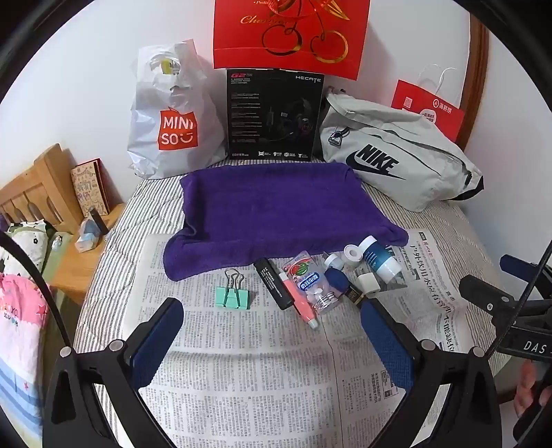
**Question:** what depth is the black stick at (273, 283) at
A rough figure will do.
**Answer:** From the viewpoint of this photo, the black stick at (273, 283) is 270 mm away.

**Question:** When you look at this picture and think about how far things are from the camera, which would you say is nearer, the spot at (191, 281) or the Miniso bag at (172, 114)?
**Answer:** Of the spot at (191, 281) and the Miniso bag at (172, 114), the shallower in depth is the spot at (191, 281).

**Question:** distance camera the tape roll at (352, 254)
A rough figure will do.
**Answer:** Along the camera's viewing axis, the tape roll at (352, 254) is 297 mm out.

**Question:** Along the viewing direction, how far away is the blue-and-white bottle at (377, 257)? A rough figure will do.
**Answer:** The blue-and-white bottle at (377, 257) has a depth from the camera of 285 mm.

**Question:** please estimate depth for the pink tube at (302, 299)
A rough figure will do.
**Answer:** The estimated depth of the pink tube at (302, 299) from the camera is 255 mm.

